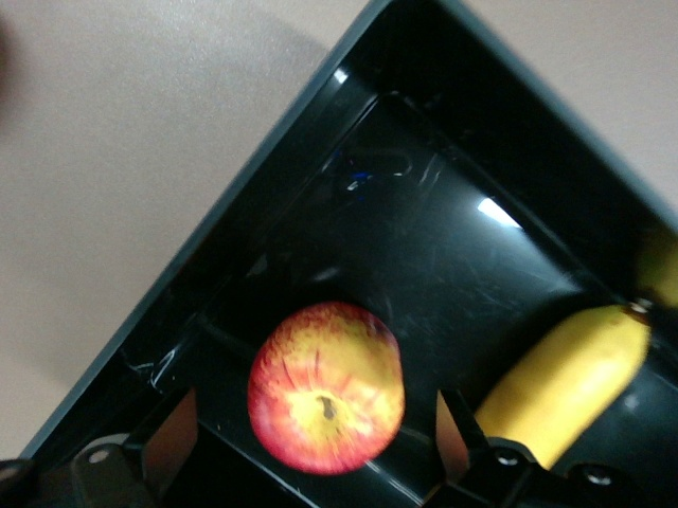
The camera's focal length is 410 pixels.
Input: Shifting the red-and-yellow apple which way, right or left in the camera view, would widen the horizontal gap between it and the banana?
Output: left
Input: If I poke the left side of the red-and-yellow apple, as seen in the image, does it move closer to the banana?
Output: yes
